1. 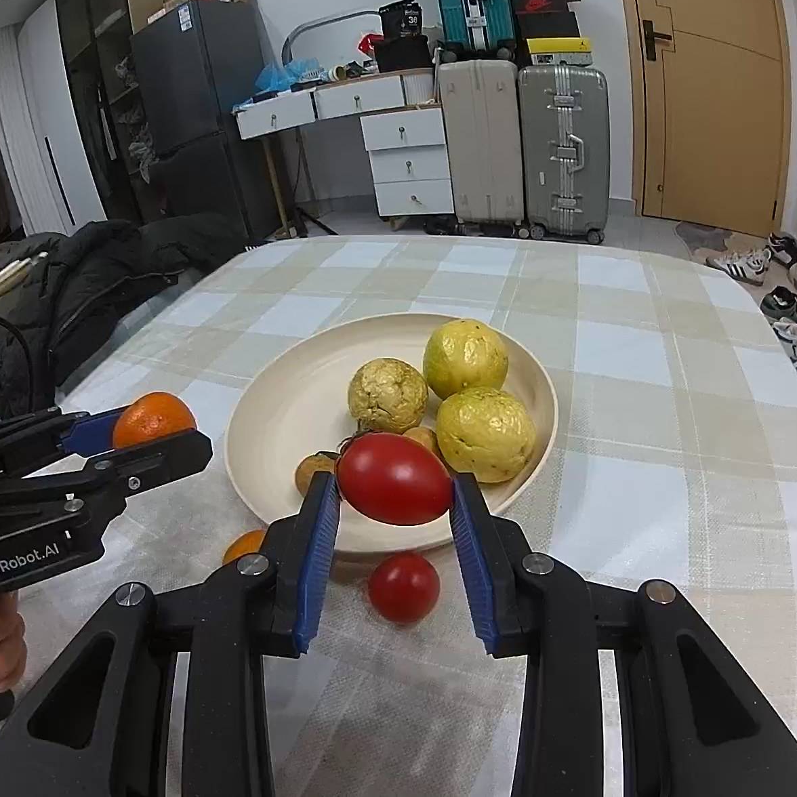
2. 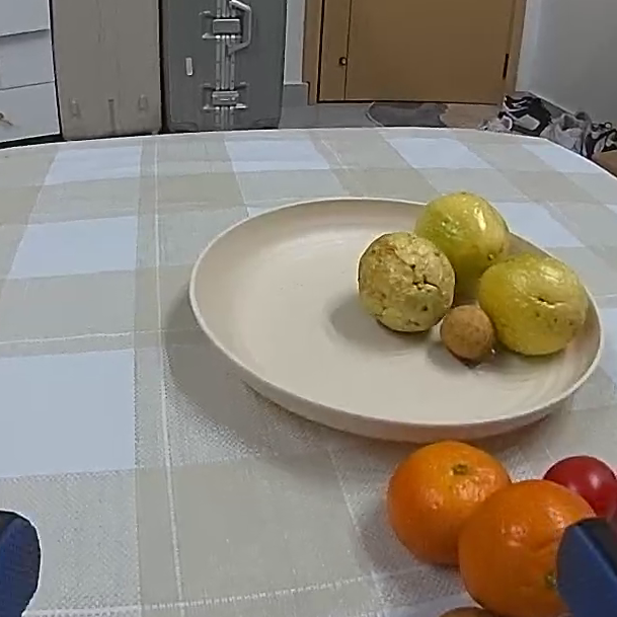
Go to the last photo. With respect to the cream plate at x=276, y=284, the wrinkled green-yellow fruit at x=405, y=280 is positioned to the right in the frame.
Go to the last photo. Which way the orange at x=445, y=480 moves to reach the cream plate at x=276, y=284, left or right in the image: left.
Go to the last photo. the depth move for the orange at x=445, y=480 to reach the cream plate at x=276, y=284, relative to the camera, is farther
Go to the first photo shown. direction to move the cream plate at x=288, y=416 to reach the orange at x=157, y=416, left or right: left
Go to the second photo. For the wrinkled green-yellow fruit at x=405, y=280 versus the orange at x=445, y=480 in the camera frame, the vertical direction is up.
